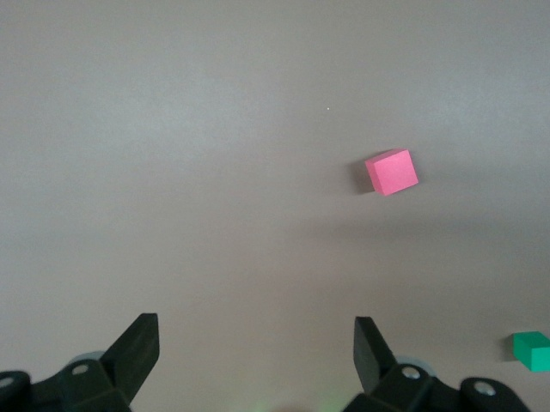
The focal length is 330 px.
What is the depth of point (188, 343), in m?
0.681
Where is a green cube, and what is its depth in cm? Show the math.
Pixel: (531, 345)
Endpoints: (531, 331), (531, 371)
Apparent span = 371 - 331 = 40 px
True span ≈ 7.4 cm
Depth = focal length * true span / apparent span = 330 * 7.4 / 40 = 61.0 cm
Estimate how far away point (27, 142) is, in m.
0.609
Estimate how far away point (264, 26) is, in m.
0.560
